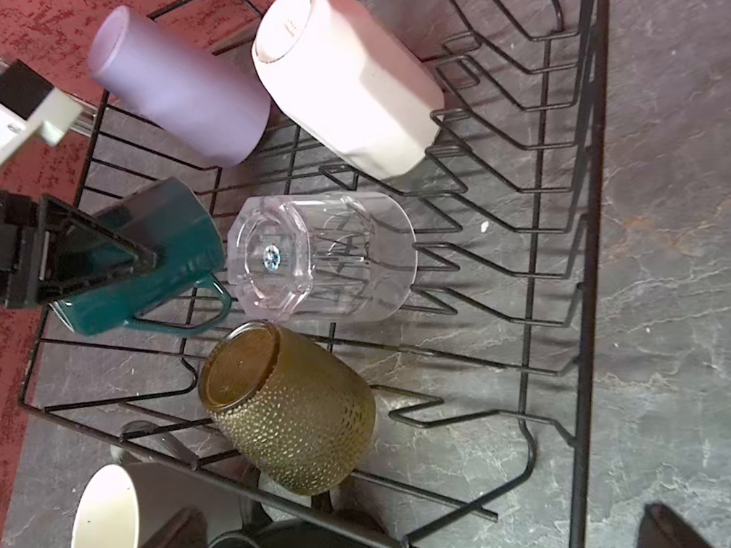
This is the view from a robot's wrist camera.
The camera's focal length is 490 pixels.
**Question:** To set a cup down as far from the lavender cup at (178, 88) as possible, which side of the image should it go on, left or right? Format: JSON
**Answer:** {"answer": "right"}

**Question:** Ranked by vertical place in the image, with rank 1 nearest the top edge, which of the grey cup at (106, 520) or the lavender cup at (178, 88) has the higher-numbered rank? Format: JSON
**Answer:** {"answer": "the grey cup"}

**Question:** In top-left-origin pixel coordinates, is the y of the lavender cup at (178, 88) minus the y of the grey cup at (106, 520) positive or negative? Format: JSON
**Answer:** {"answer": "negative"}

